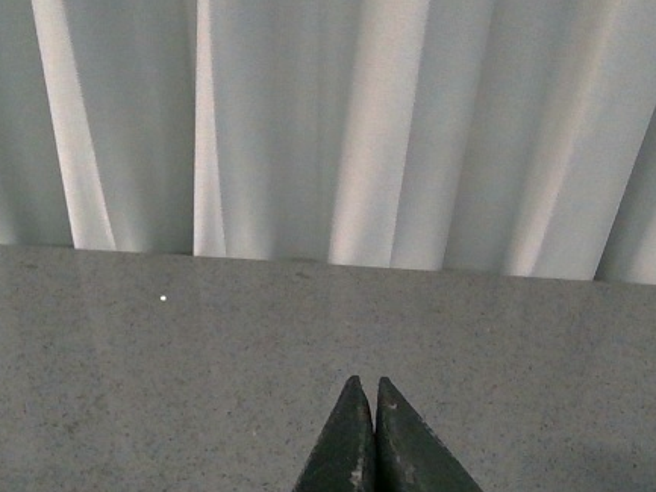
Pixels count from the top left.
In camera coordinates, pixel (347, 73) has a depth of 0.575m.
Pixel (14, 59) lies at a distance from pixel (608, 459) of about 0.624m.
A string stretched from pixel (617, 32) to pixel (570, 199) would measure 0.159m.
Depth comparison of pixel (14, 59) and pixel (608, 459): the farther is pixel (14, 59).
